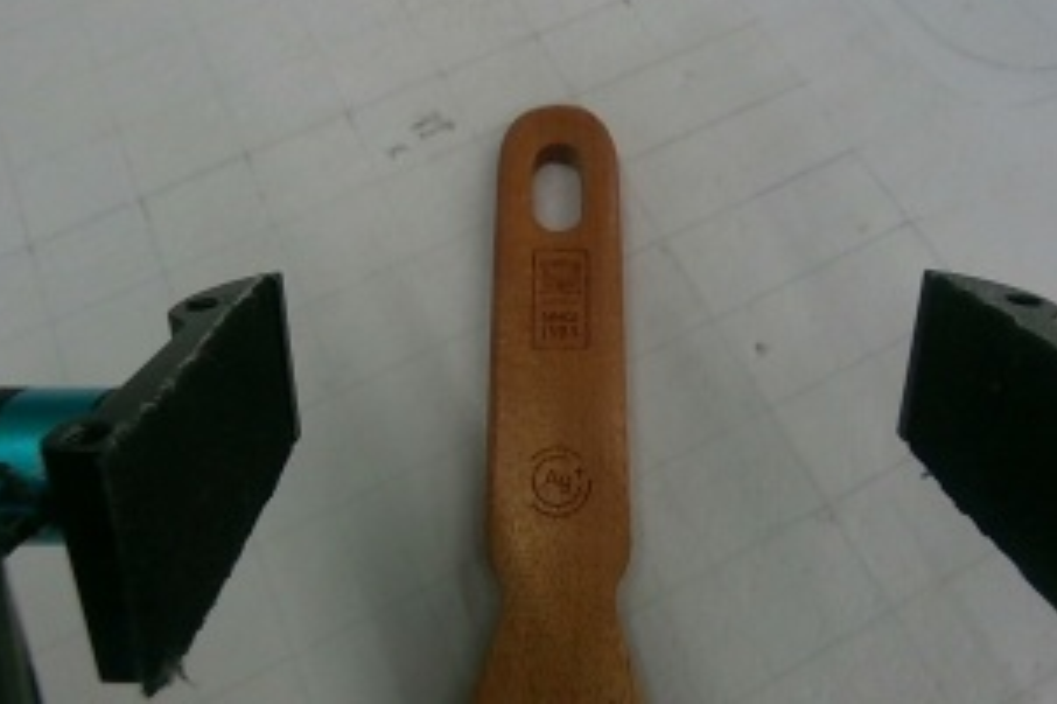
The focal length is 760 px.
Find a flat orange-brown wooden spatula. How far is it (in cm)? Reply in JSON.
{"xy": [558, 443], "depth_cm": 13.2}
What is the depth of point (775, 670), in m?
0.126
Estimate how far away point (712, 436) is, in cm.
14.1
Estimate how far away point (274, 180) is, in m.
0.164
